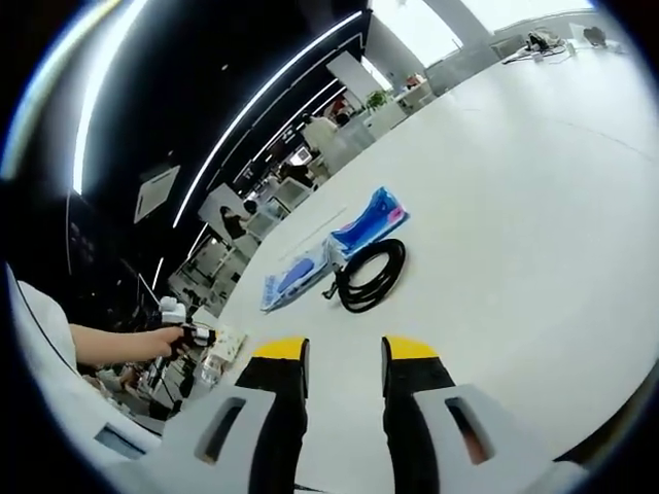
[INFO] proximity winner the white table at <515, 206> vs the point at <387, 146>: white table at <515, 206>
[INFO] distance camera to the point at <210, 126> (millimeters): 2932
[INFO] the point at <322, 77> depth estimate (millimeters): 4613
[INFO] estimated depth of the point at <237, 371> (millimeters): 353
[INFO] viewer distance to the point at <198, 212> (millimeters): 4787
